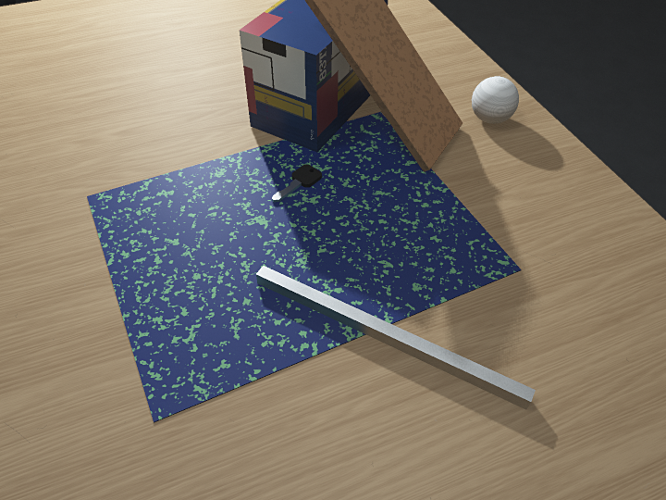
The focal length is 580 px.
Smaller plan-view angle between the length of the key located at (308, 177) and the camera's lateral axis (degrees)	48
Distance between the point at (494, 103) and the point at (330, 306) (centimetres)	24
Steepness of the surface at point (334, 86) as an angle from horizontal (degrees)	90
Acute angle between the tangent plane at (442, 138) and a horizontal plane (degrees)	46
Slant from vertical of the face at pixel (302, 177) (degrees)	89
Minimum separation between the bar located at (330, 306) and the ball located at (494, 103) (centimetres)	23
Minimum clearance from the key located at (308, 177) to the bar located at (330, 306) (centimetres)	7
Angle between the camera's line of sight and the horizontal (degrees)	49
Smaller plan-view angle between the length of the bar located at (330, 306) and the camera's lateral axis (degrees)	29
